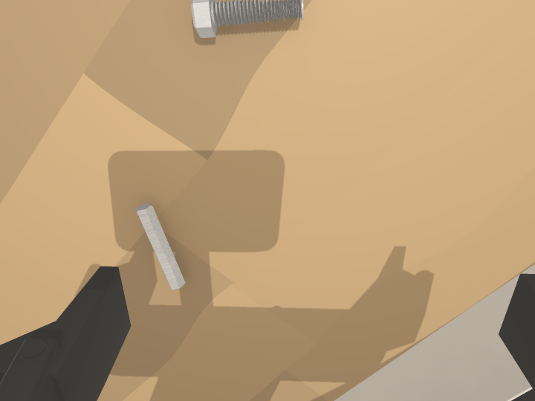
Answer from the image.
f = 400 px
Operator: Give me the fingertip distance to the point at (468, 152).
Robot: 94 mm
Operator: Does the point at (1, 129) appear on the left or right relative to the tool tip?
Robot: left
Operator: How far forward of the tool tip is the bolt at pixel (241, 13), along the tool axis?
Robot: 59 mm
